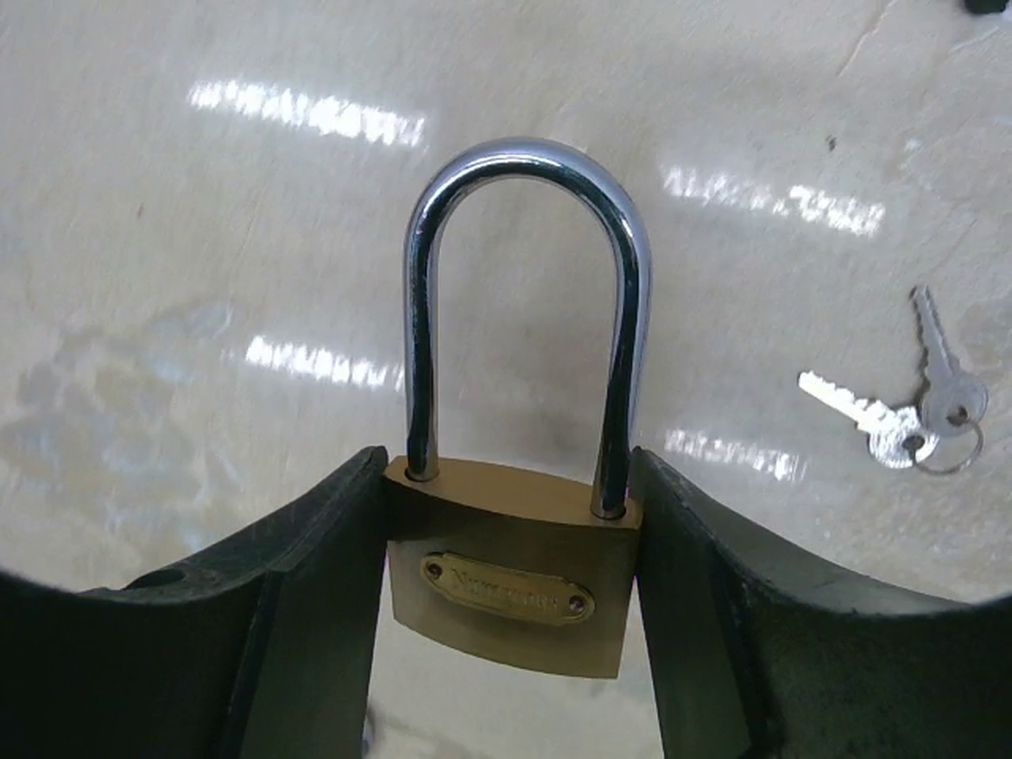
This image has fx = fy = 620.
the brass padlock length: 10.3 cm
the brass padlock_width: 4.4 cm
